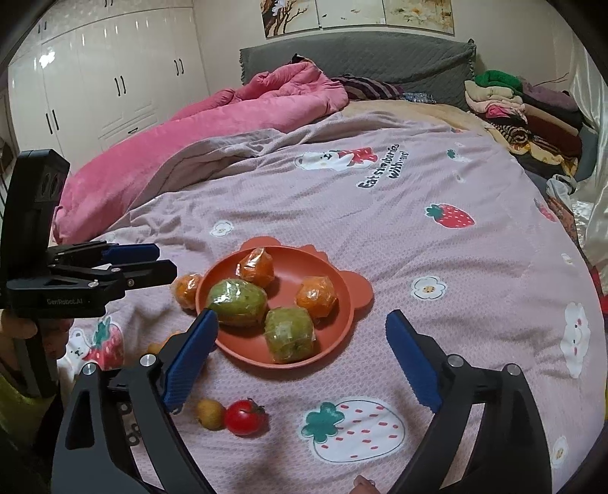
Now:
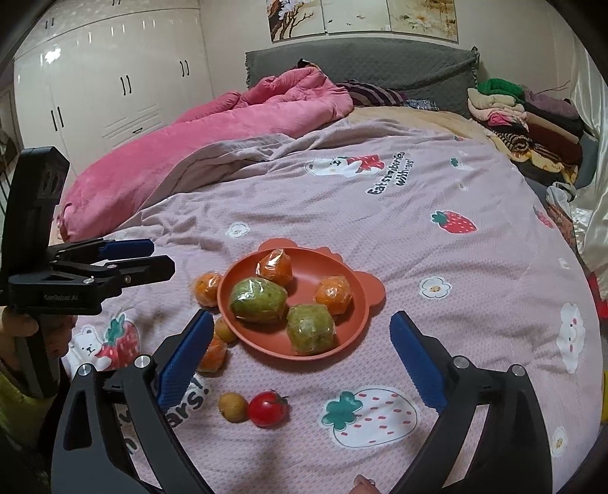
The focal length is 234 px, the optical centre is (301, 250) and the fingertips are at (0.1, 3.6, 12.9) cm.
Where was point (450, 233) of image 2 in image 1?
[446, 228]
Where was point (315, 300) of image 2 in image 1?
[296, 302]
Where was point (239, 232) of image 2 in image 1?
[224, 231]
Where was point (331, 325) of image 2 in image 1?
[310, 330]
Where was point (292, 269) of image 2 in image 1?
[274, 269]
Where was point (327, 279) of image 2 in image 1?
[309, 280]
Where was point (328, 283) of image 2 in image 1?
[309, 284]
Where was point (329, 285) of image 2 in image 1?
[310, 286]
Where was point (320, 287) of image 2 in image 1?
[301, 289]
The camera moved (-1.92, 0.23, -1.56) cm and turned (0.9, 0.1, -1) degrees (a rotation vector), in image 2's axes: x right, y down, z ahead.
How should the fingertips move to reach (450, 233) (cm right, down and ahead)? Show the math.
Same point in image 1: (446, 228)
Lens distortion: too large to triangulate
Depth by eye ≈ 27.6 cm
Right of the camera ≈ 20.7 cm
Down from the camera ≈ -2.3 cm
Offset = (right, down, depth) - fingertips = (20.7, -2.3, 27.6) - (0.1, 3.6, 12.9) = (20.6, -5.9, 14.7) cm
Between the fingers? no
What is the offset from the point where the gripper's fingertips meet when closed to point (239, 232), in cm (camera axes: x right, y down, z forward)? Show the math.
Same point in image 1: (224, 231)
Lens distortion: too large to triangulate
Depth by eye ≈ 32.8 cm
Right of the camera = (x - centre x) * depth / focal length = (239 - 301) * 32.8 / 234 = -8.7 cm
Down from the camera = (y - centre y) * depth / focal length = (232 - 250) * 32.8 / 234 = -2.5 cm
Offset = (right, down, depth) - fingertips = (-8.7, -2.5, 32.8) - (0.1, 3.6, 12.9) = (-8.8, -6.1, 19.9) cm
Between the fingers? no
